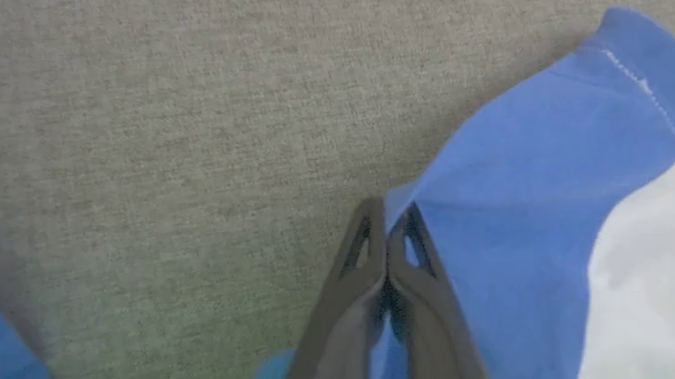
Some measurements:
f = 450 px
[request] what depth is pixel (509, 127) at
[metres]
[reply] Roughly 0.13 m from the viewpoint.
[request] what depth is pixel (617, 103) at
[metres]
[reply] Roughly 0.14 m from the viewpoint.
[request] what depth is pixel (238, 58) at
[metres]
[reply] Roughly 0.13 m from the viewpoint.
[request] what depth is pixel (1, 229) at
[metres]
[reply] Roughly 0.11 m from the viewpoint.
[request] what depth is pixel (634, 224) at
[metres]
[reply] Roughly 0.14 m from the viewpoint.
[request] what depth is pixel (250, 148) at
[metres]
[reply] Roughly 0.12 m from the viewpoint.
